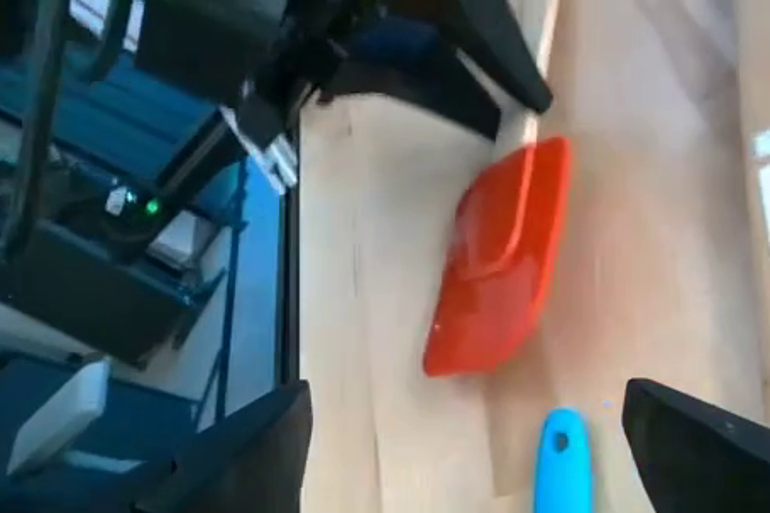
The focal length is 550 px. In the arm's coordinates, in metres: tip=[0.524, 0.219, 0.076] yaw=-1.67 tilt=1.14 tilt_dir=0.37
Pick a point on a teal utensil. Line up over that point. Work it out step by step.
Teal utensil: pixel (559, 508)
Spot straight below the gripper: (646, 474)
Offset right in the picture ≈ -0.023 m
Offset up in the picture ≈ -0.007 m
Picture right, in the arm's axes = (cos(yaw), sin(yaw)) = (cos(-1.67), sin(-1.67)) = (-0.099, -0.995)
Picture up, in the arm's axes = (-sin(yaw), cos(yaw)) = (0.995, -0.099)
Move = offset right × picture right + offset up × picture up = -0.023 × (-0.099, -0.995) + (-0.007) × (0.995, -0.099) = (-0.005, 0.024) m
Target = tip + move = (0.524, 0.219) + (-0.005, 0.024) = (0.519, 0.243) m
Length of the move = √((-0.005)² + 0.024²) = 0.025 m
Already lined up (within 0.02 m)? 0.025 ≥ 0.02, so no
